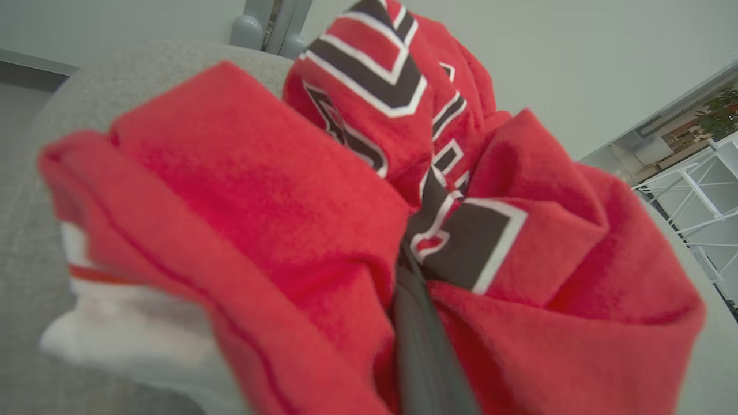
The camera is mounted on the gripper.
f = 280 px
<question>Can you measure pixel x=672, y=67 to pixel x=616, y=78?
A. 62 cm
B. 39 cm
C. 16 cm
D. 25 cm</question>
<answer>C. 16 cm</answer>
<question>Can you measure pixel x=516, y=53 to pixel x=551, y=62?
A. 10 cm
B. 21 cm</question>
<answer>A. 10 cm</answer>
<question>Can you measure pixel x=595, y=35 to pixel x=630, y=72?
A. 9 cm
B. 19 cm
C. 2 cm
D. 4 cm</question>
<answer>B. 19 cm</answer>
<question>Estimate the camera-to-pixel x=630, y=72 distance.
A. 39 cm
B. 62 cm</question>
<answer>B. 62 cm</answer>
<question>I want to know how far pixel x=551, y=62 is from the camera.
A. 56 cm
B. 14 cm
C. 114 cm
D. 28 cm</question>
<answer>A. 56 cm</answer>
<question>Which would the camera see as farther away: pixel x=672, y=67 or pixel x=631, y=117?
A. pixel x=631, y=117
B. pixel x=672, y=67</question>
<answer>A. pixel x=631, y=117</answer>
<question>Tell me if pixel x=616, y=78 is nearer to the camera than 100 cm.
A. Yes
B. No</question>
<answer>A. Yes</answer>
